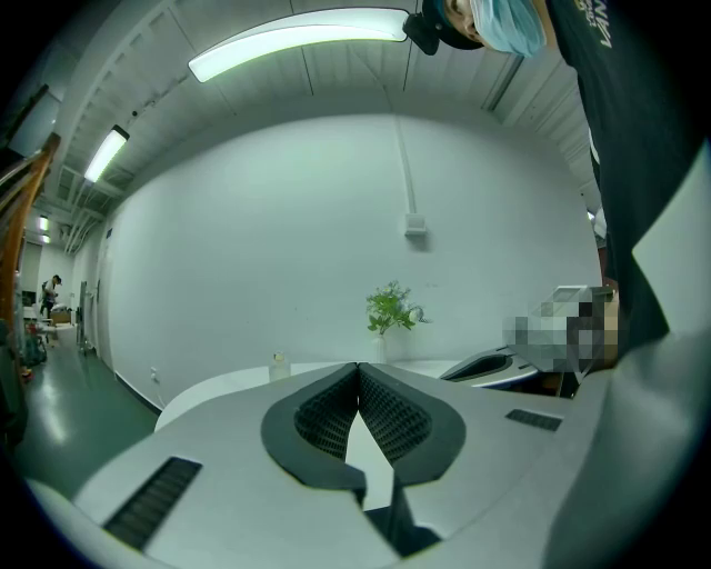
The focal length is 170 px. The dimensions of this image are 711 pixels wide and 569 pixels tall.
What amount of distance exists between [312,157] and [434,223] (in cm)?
77.1

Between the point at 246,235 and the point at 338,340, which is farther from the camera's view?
the point at 246,235

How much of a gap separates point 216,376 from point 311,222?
98.4cm

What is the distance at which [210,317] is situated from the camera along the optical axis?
738 mm

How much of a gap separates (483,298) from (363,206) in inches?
29.07

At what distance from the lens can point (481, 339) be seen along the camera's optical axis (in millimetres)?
682

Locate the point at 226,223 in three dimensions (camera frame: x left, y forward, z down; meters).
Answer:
(0.748, 0.795, -0.343)

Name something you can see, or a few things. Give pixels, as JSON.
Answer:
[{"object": "ribbed ceiling", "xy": [332, 83]}]

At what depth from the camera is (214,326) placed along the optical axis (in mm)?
732

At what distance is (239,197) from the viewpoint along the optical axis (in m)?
0.812

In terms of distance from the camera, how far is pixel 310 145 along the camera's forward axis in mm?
830

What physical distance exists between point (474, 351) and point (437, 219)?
0.669 m

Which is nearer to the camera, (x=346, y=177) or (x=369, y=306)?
(x=369, y=306)

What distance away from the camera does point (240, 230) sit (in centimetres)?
78.4

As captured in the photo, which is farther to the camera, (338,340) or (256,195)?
(256,195)

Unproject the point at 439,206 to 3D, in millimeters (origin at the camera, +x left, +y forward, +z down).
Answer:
(-421, 756, -392)

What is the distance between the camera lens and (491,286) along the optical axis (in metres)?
0.707

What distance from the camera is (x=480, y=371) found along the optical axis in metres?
0.168
